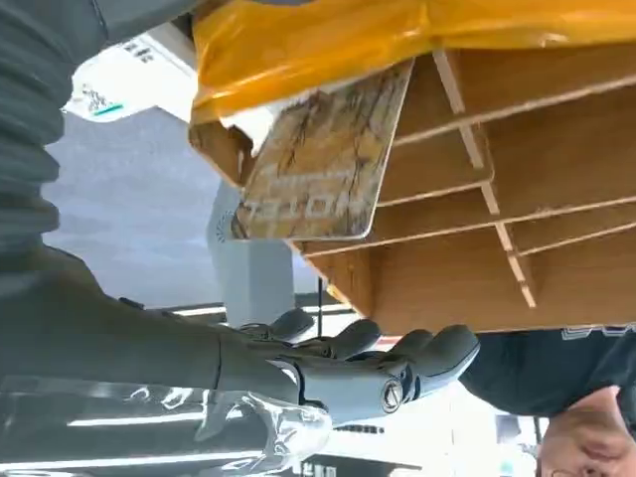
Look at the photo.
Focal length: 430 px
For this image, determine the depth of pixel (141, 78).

Estimated at 19.5cm.

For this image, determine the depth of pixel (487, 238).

Estimated at 24.0cm.

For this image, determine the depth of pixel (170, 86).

Estimated at 20.0cm.

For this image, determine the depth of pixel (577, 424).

Estimated at 69.9cm.

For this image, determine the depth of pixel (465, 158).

Estimated at 15.2cm.

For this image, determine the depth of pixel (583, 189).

Estimated at 14.8cm.

